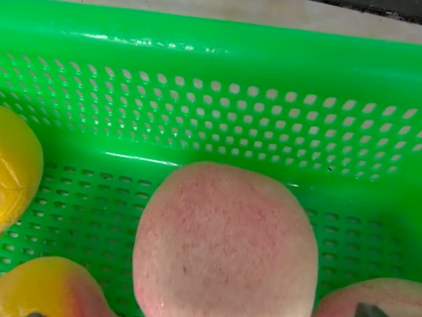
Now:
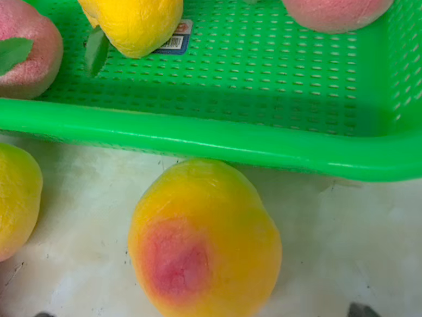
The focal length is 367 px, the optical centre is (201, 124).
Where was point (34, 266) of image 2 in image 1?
out of view
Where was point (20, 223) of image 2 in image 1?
out of view
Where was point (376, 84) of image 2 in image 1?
out of view
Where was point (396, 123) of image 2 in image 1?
out of view
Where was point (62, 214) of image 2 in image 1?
out of view
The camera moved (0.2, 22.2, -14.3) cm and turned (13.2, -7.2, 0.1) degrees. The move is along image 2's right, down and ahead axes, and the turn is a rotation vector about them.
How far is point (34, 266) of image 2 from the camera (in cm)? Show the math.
In image 1: out of view, so can't triangulate
Depth by eye ≈ 24.3 cm
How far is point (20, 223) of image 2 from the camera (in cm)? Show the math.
In image 1: out of view, so can't triangulate
Depth by eye ≈ 21.8 cm
